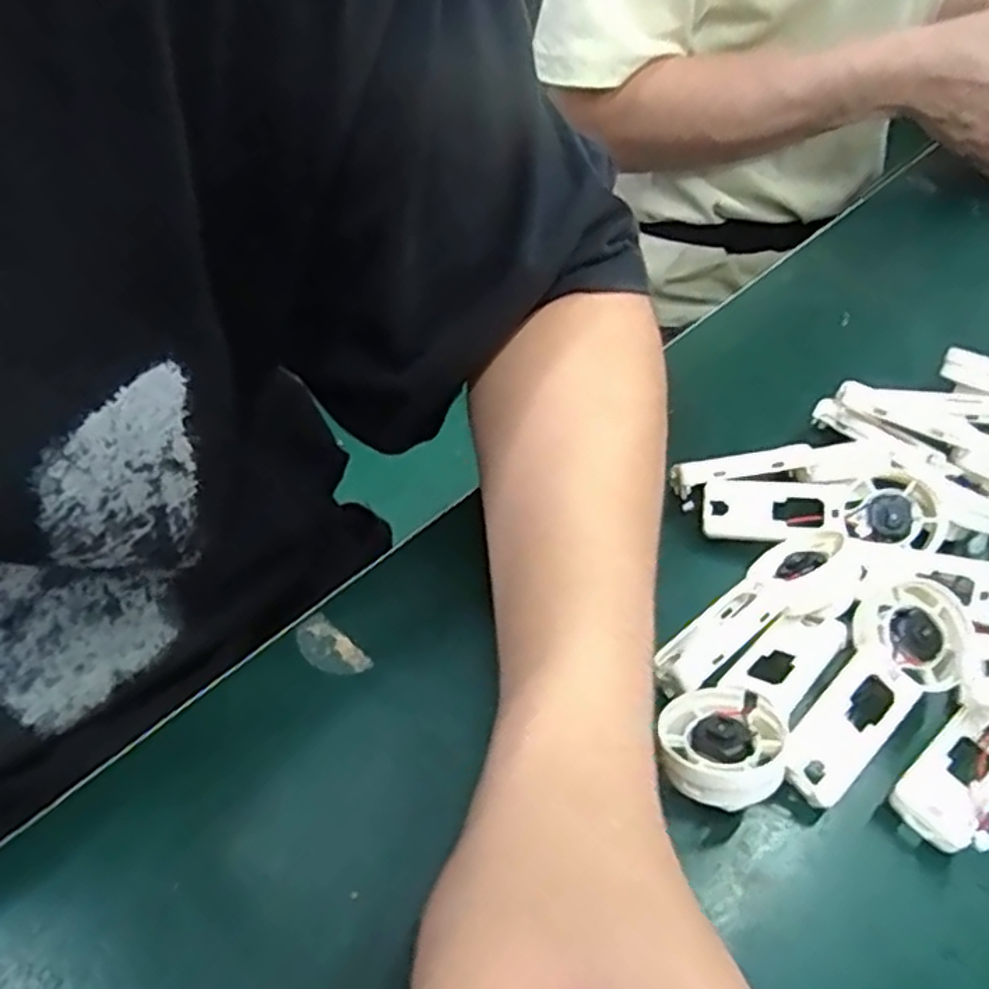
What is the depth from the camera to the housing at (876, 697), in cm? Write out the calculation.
Edge pixels: (786, 779), (963, 606)
Physical size across the line of sight ≈ 8.5 cm
Apparent size = √((963 - 786)² + (779 - 606)²) = 248 px
Focal length ≈ 790 px
Depth = focal length · physical size / apparent size = 790 · 8.5 / 248 = 27.1 cm
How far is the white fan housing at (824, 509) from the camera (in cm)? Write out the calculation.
Edge pixels: (699, 508), (947, 520)
Physical size across the line of sight ≈ 10.1 cm
Apparent size = √((947 - 699)² + (520 - 508)²) = 248 px
Depth = focal length · physical size / apparent size = 790 · 10.1 / 248 = 32.2 cm
